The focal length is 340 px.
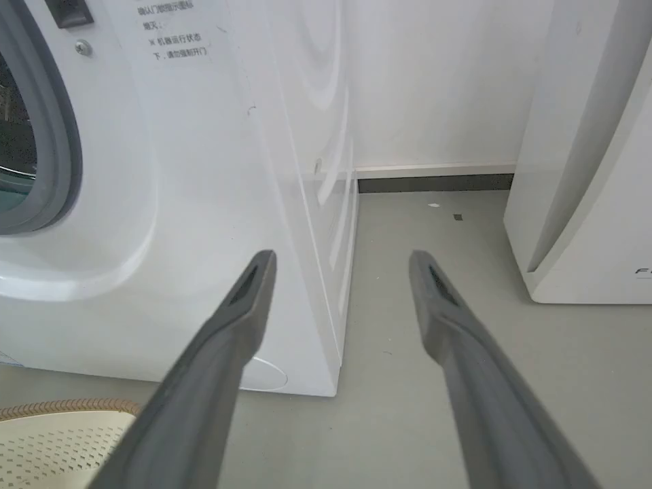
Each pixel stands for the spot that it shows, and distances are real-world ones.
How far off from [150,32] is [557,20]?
0.47 meters

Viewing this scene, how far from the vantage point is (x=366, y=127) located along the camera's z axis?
719mm

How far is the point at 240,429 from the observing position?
472mm

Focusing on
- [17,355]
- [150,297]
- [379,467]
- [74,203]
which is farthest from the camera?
[17,355]

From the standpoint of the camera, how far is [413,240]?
27.32 inches

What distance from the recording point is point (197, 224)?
0.835 feet

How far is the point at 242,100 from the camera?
18.3 centimetres

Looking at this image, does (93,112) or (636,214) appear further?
(636,214)

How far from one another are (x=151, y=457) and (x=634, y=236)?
1.751 feet

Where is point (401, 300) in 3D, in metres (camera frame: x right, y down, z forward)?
(0.133, 0.099, 0.590)

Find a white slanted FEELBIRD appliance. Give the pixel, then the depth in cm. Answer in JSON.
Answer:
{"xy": [651, 169], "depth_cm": 32.7}

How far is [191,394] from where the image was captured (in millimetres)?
65

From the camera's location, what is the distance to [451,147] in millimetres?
713

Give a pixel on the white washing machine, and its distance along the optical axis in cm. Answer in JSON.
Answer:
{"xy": [210, 204], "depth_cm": 23.9}

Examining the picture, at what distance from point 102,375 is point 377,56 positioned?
0.72 m

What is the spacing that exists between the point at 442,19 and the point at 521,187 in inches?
12.45

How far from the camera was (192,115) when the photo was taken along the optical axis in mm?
193

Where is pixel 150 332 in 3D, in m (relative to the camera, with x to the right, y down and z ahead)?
(-0.202, 0.101, 0.390)

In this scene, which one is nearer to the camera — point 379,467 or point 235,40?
point 235,40
